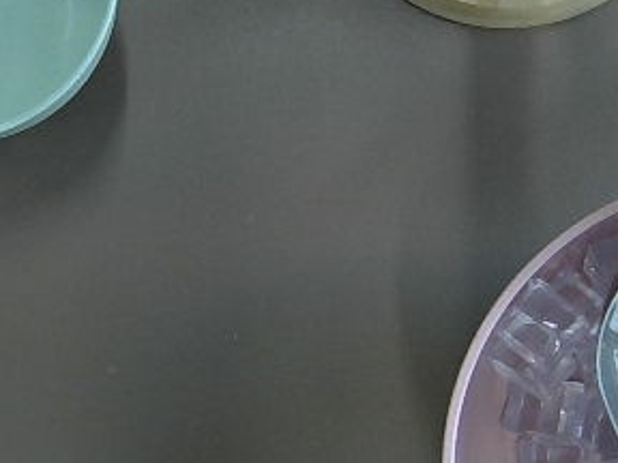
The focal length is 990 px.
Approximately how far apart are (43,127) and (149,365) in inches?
4.60

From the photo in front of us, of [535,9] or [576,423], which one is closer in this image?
[576,423]

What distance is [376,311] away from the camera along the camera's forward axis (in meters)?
0.425

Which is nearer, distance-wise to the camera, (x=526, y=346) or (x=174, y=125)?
(x=526, y=346)

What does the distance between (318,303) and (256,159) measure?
0.223 feet

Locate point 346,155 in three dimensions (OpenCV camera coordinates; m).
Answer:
(0.016, -0.033, 0.434)

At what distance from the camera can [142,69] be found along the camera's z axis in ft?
1.439

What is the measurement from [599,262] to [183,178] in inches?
6.91

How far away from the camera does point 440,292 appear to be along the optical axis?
427 millimetres

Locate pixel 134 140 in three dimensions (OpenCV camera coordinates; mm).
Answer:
(-77, -41, 435)

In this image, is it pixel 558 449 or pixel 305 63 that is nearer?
pixel 558 449

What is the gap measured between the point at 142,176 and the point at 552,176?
0.174m

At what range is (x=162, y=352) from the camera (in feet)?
1.385

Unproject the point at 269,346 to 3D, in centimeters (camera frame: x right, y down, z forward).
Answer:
(-1.7, 4.9, 42.3)

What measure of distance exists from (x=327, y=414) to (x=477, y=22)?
179mm

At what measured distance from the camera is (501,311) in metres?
0.327

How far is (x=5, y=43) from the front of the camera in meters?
0.431

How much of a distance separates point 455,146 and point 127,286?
0.501ft

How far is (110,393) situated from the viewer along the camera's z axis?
1.377ft

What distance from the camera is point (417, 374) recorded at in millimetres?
422

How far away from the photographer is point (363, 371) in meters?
0.422
